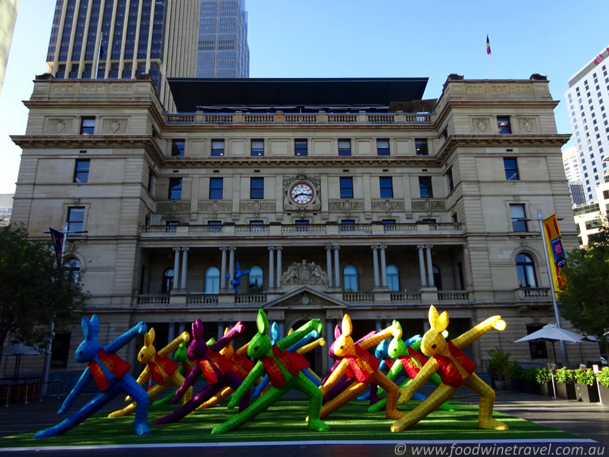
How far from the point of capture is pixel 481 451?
925cm

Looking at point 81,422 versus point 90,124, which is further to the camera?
point 90,124

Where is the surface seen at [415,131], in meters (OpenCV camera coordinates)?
(9.92, -8.72, 38.53)

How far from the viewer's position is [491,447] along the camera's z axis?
9575mm

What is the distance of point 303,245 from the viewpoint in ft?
108

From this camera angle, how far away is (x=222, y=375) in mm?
13661

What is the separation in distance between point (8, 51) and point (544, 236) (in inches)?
1189

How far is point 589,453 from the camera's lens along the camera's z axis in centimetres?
923

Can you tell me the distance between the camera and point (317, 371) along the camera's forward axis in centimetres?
3068

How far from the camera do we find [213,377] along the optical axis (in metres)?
13.5

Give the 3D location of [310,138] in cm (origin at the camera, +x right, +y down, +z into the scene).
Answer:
(57, -799, 3826)

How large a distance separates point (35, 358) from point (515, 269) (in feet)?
114

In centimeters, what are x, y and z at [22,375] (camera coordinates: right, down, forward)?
(-1898, 987, 2887)

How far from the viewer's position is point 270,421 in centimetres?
1396

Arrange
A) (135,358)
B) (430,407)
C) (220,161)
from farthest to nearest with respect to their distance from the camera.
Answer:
(220,161) → (135,358) → (430,407)

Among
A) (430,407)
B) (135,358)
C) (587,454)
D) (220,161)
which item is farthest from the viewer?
(220,161)

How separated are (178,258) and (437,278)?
68.3 ft

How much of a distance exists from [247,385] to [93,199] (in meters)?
26.1

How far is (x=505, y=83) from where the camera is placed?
3642 centimetres

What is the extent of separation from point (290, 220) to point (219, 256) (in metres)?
6.55

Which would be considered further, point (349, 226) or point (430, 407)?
point (349, 226)

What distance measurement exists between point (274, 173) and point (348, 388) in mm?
25291

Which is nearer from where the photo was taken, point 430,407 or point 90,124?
point 430,407
